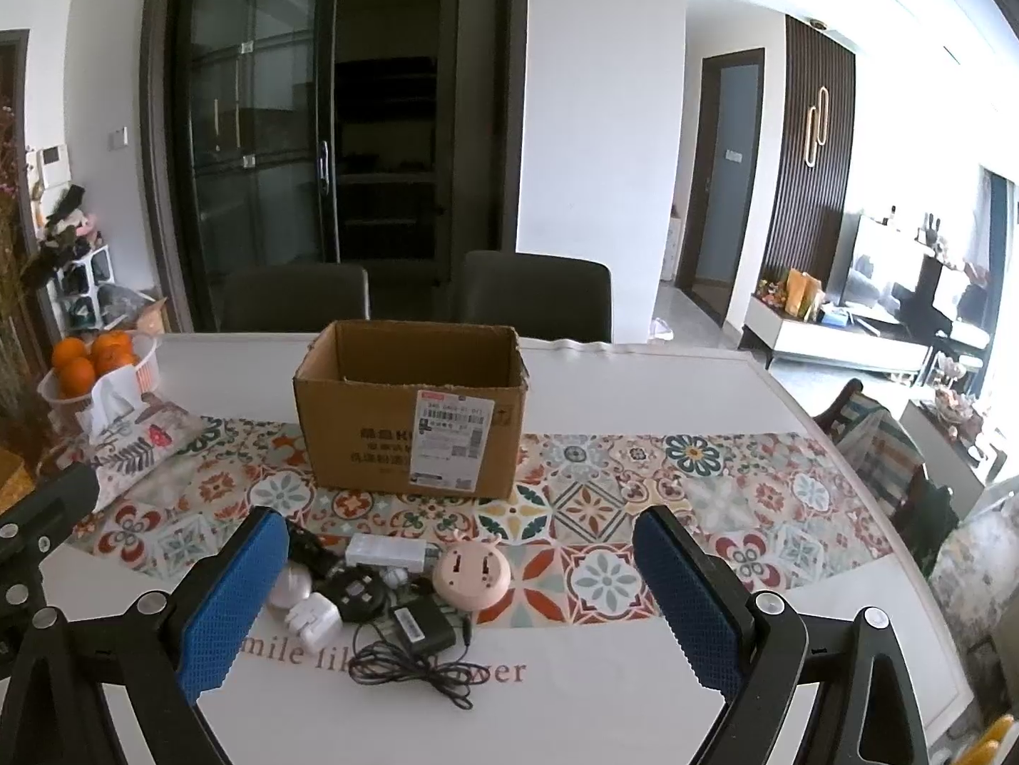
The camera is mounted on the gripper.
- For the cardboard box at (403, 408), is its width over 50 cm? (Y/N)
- N
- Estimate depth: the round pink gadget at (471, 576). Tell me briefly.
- 37.5 cm.
